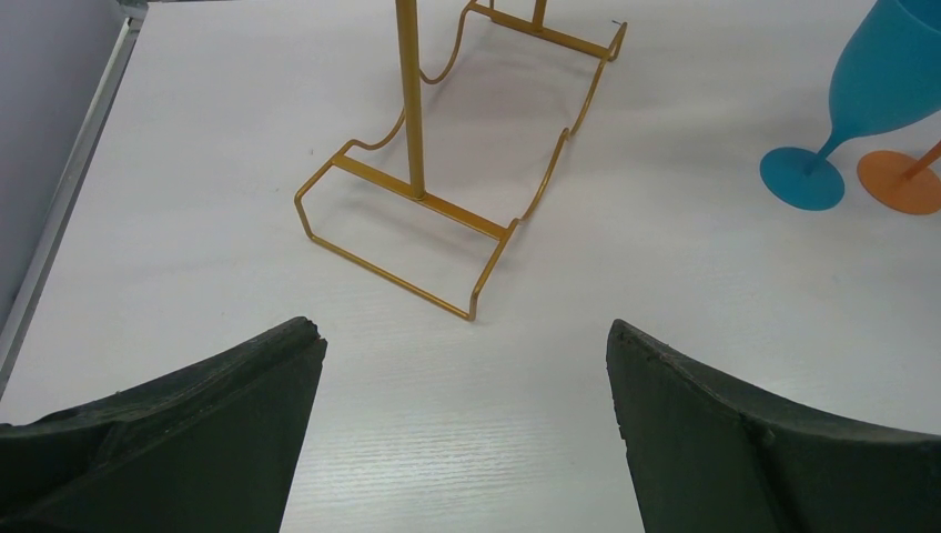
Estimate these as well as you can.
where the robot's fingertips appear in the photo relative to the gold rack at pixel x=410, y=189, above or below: below
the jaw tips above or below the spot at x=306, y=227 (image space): below
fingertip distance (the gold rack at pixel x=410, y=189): 22 cm
